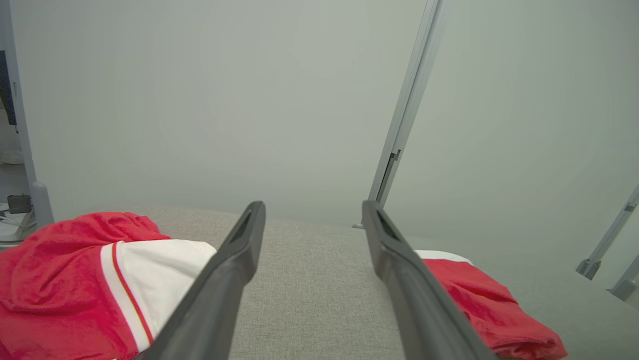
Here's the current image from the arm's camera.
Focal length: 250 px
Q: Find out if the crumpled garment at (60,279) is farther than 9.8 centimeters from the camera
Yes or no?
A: Yes
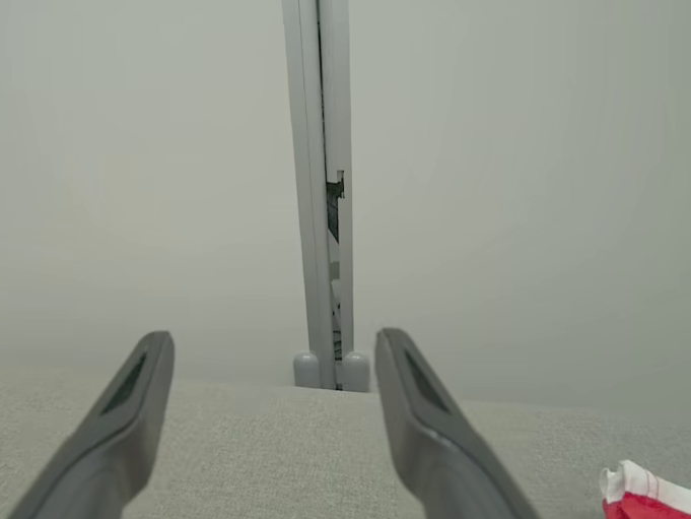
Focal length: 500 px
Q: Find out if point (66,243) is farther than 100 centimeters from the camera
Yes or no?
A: No
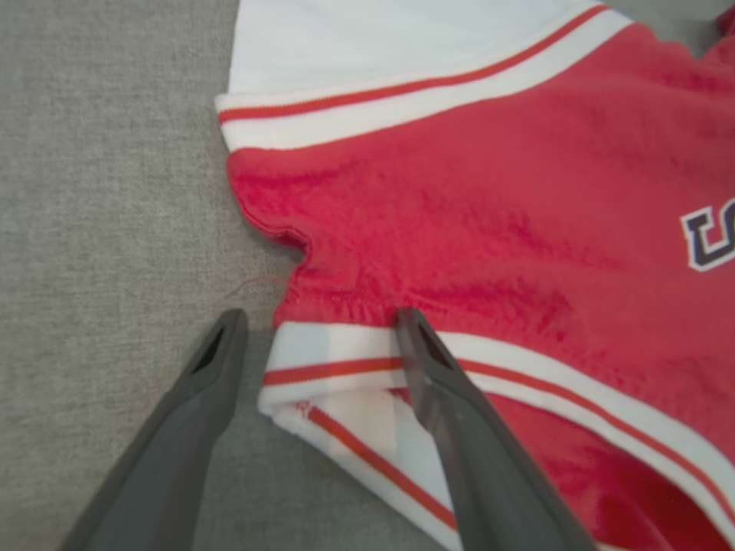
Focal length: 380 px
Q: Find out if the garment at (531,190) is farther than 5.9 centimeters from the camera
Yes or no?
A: Yes
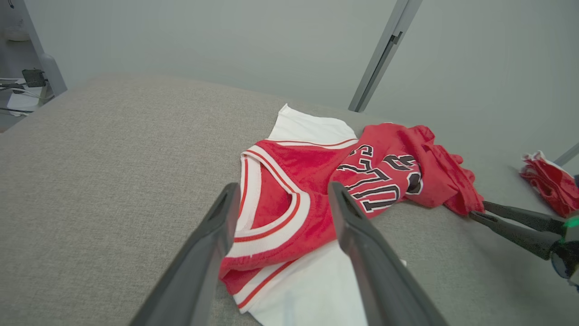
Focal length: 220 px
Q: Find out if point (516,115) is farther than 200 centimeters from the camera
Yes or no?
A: No
